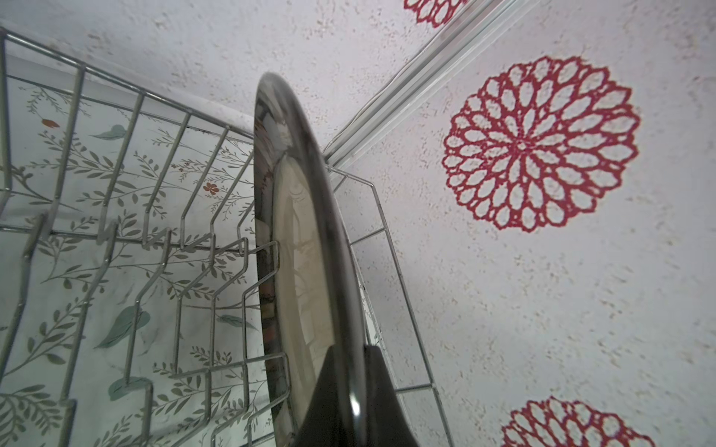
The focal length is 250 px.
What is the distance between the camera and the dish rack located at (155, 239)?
Roughly 22.1 cm.

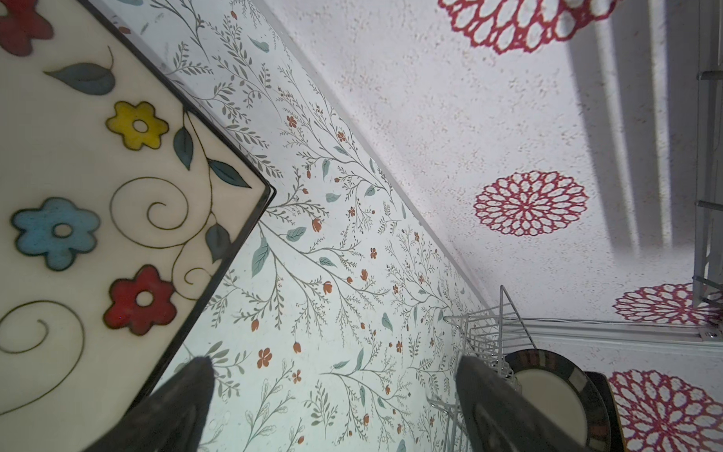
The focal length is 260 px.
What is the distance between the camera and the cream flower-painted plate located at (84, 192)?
Roughly 14.5 cm.

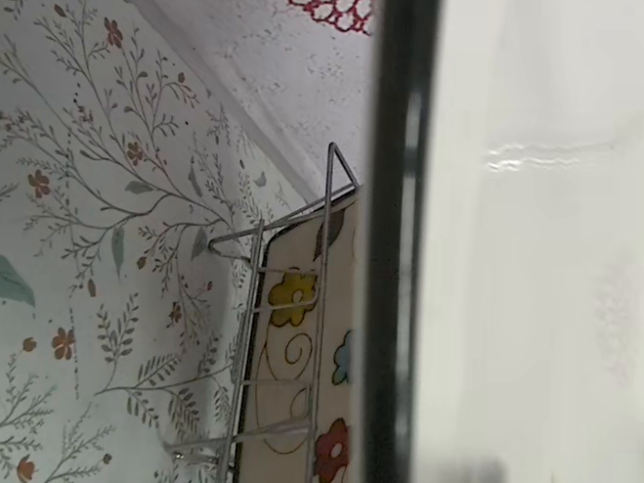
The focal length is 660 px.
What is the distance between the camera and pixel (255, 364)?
Roughly 50.3 cm.

